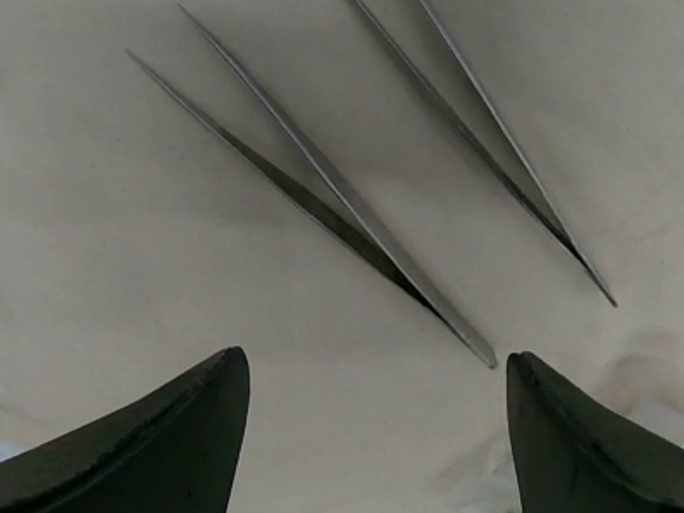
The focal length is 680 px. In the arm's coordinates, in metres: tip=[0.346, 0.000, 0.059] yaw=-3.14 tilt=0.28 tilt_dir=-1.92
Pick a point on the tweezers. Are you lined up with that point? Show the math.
Tweezers: pixel (367, 238)
Going straight down, the gripper lands at: (370, 255)
Offset right in the picture ≈ -0.001 m
Offset up in the picture ≈ 0.005 m
Picture right, in the arm's axes = (cos(yaw), sin(yaw)) = (cos(-3.14), sin(-3.14)) = (-1.000, -0.002)
Picture up, in the arm's axes = (-sin(yaw), cos(yaw)) = (0.002, -1.000)
Move = offset right × picture right + offset up × picture up = -0.001 × (-1.000, -0.002) + 0.005 × (0.002, -1.000) = (0.001, -0.005) m
Goal = tip + move = (0.346, 0.000) + (0.001, -0.005) = (0.347, -0.005) m
Length of the move = √(0.001² + (-0.005)²) = 0.005 m
Lined up (within 0.02 m)? 0.005 < 0.02, so yes
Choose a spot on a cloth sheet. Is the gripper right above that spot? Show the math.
Cloth sheet: pixel (62, 243)
Going straight down, the gripper lands at: (370, 255)
Offset right in the picture ≈ -0.079 m
Offset up in the picture ≈ 0.008 m
Picture right, in the arm's axes = (cos(yaw), sin(yaw)) = (cos(-3.14), sin(-3.14)) = (-1.000, -0.002)
Picture up, in the arm's axes = (-sin(yaw), cos(yaw)) = (0.002, -1.000)
Move = offset right × picture right + offset up × picture up = -0.079 × (-1.000, -0.002) + 0.008 × (0.002, -1.000) = (0.079, -0.008) m
Goal = tip + move = (0.346, 0.000) + (0.079, -0.008) = (0.425, -0.008) m
Length of the move = √(0.079² + (-0.008)²) = 0.079 m
Lined up (within 0.02 m)? 0.079 ≥ 0.02, so no
